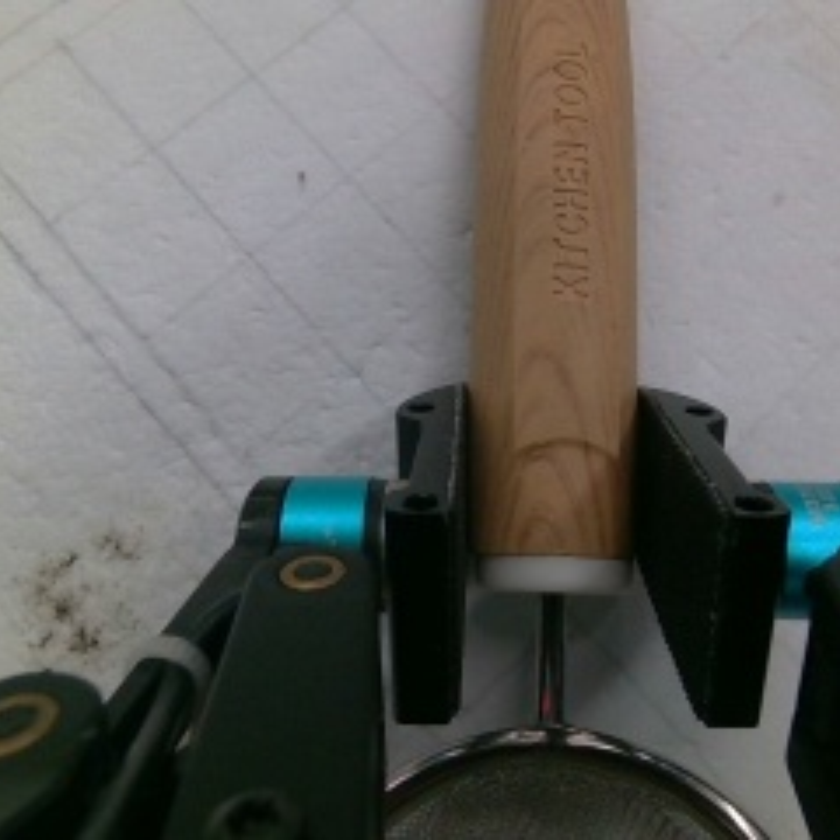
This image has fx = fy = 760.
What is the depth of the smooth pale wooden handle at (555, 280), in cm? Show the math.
True size ≈ 1.9 cm
Edge pixels: (477, 280), (635, 280)
Apparent size = 635 - 477 = 158 px
Distance from the camera = focal length × true size / apparent size = 760 × 1.9 / 158 = 9.1 cm
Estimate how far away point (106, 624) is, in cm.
10.7
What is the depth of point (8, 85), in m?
0.121
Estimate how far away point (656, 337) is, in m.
0.119
